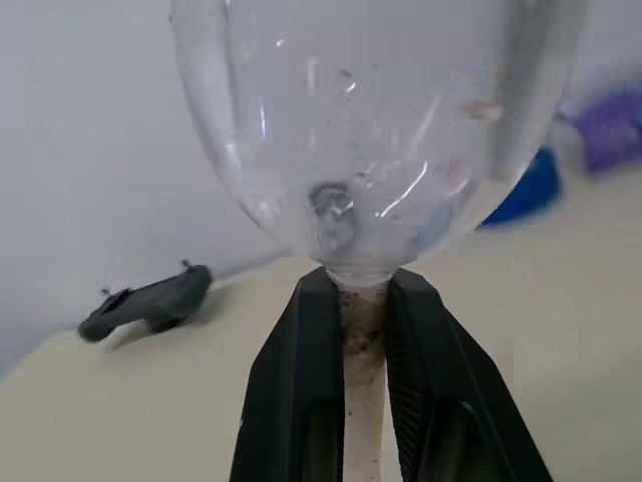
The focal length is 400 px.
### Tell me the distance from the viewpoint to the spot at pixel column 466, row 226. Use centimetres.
8.1 centimetres

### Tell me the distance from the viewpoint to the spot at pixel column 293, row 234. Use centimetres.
7.9 centimetres

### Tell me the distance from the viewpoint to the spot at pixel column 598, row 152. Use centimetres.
42.7 centimetres

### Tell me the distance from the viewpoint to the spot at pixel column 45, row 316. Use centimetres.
76.4 centimetres

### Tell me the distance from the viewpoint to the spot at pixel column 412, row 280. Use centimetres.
8.4 centimetres

